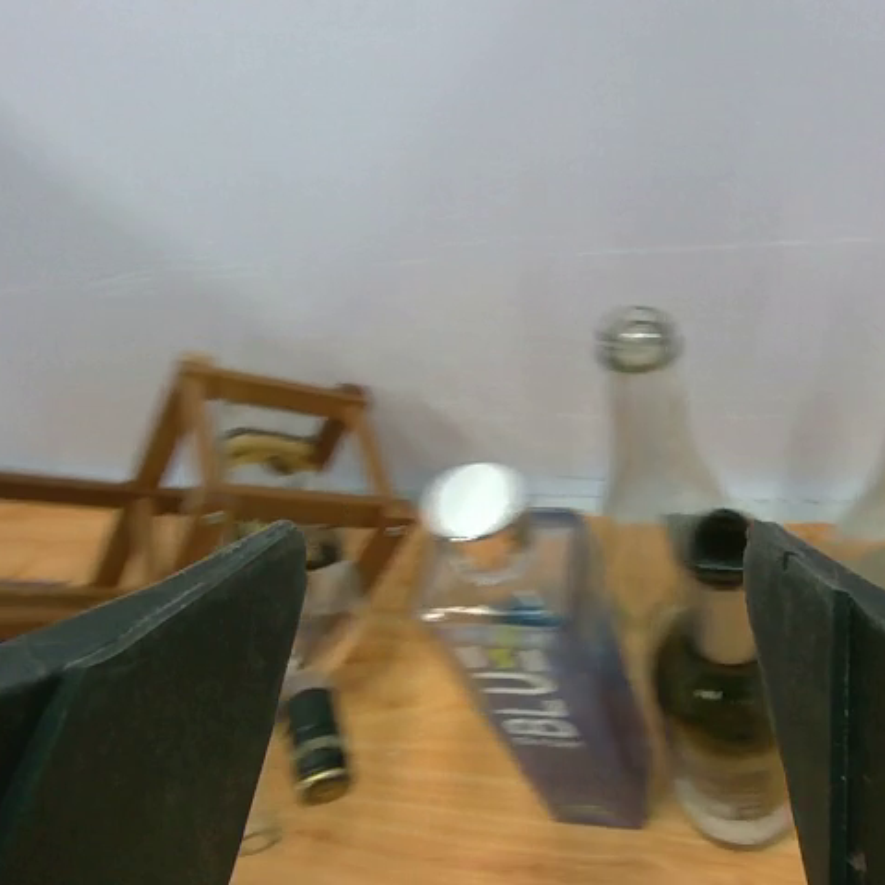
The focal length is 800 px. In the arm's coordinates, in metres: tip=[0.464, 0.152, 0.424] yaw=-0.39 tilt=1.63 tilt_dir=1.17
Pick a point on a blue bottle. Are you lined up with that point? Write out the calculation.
Blue bottle: at (515, 607)
Spot straight below the gripper: below the image
Error right in the image ~ -0.032 m
Error up in the image ~ 0.065 m
Image right, in the arm's axes = (cos(yaw), sin(yaw)) = (cos(-0.39), sin(-0.39)) = (0.925, -0.380)
Image up, in the arm's axes = (-sin(yaw), cos(yaw)) = (0.380, 0.925)
Move = error right * image right + error up * image up = -0.032 * (0.925, -0.380) + 0.065 * (0.380, 0.925) = (-0.005, 0.072) m
New position = tip + move = (0.464, 0.152) + (-0.005, 0.072) = (0.459, 0.224) m
Distance to move = sqrt((-0.005)**2 + 0.072**2) = 0.072 m
Lined up (within 0.02 m)? 0.072 >= 0.02, so no
